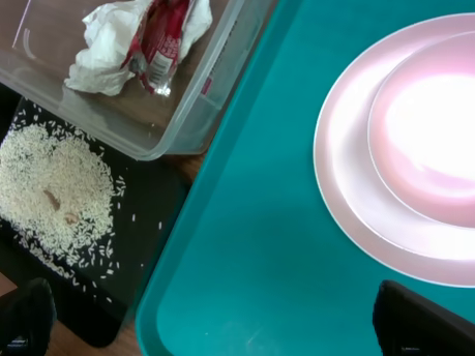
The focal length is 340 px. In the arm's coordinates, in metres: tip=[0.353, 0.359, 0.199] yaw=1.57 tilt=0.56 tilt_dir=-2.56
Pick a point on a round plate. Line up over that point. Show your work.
Round plate: at (379, 223)
Where the gripper would land: (291, 223)
Offset right in the picture ~ 0.067 m
Offset up in the picture ~ 0.004 m
Picture right, in the arm's axes = (cos(yaw), sin(yaw)) = (cos(1.57), sin(1.57)) = (0.001, 1.000)
Picture up, in the arm's axes = (-sin(yaw), cos(yaw)) = (-1.000, 0.001)
Move = offset right * picture right + offset up * picture up = 0.067 * (0.001, 1.000) + 0.004 * (-1.000, 0.001) = (-0.004, 0.067) m
Target = tip + move = (0.353, 0.359) + (-0.004, 0.067) = (0.349, 0.426) m
Distance to move = sqrt((-0.004)**2 + 0.067**2) = 0.067 m
Lined up before moving (within 0.02 m)? 0.067 >= 0.02, so no
